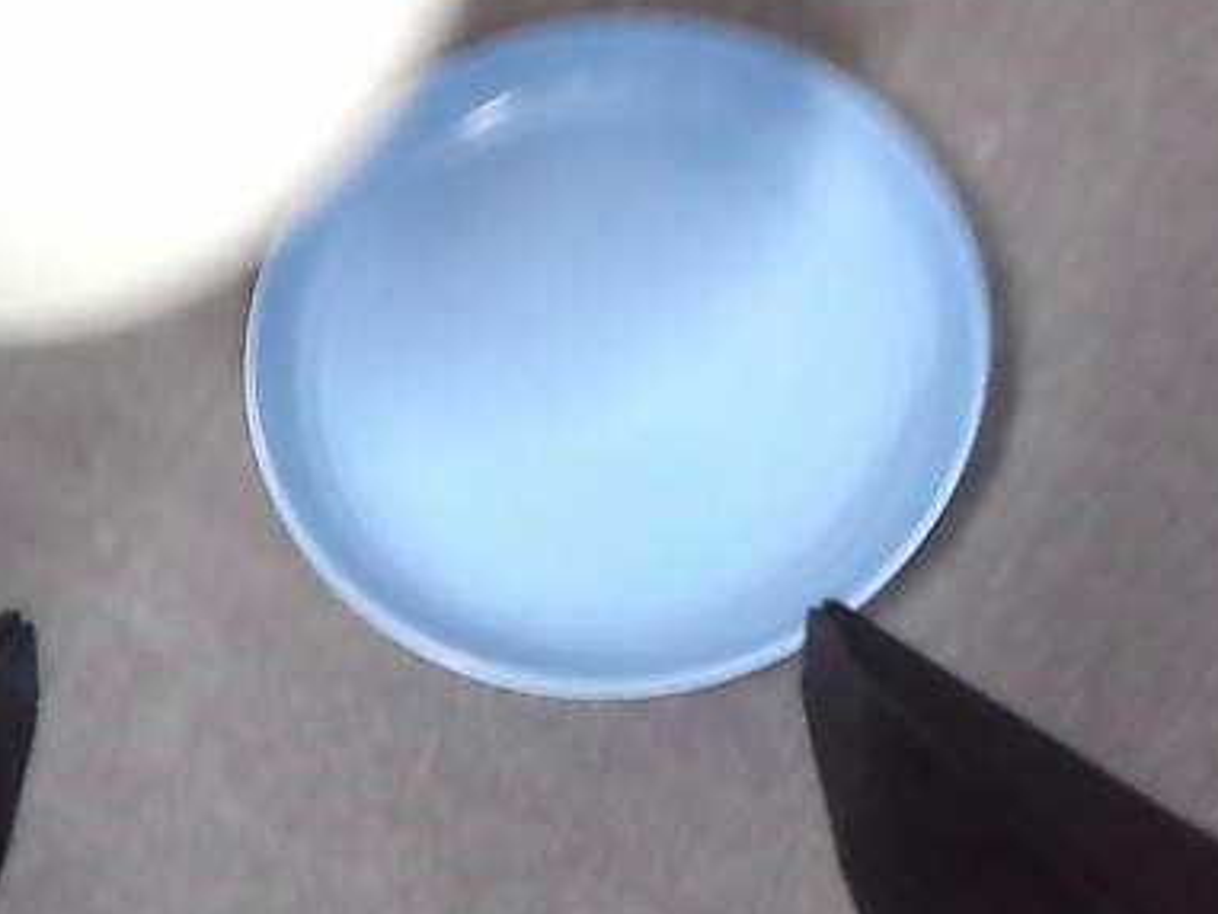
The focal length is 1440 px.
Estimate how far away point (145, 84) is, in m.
0.31
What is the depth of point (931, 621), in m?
0.37
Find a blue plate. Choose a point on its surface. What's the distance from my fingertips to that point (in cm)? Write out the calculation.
Where the fingertips would meet: at (430, 654), depth ≈ 12.3 cm
Blue plate: at (618, 369), depth ≈ 41.0 cm
Forward = object depth − fingertip depth = 41.0 − 12.3 = 28.7 cm
Right of the fingertips ≈ 5.6 cm
Down from the fingertips ≈ -1.2 cm
Distance = √(forward² + right² + down²) = √(28.7² + 5.6² + (-1.2)²) = 29.3 cm
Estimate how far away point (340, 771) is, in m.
0.38
